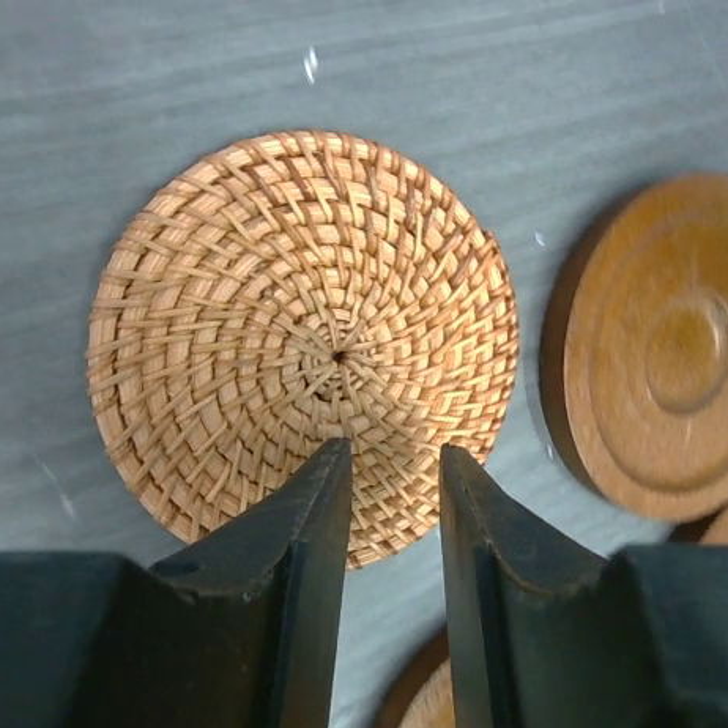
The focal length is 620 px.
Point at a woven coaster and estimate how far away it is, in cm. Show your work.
Pixel: (308, 292)
Endpoints: (93, 310), (512, 377)
Apparent size = sqrt((512 - 93)^2 + (377 - 310)^2) = 424 px
True size: about 9.7 cm
Distance = focal length * true size / apparent size = 620 * 9.7 / 424 = 14.2 cm
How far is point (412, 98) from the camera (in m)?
0.15
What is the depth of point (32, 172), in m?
0.12
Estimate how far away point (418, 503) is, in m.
0.15
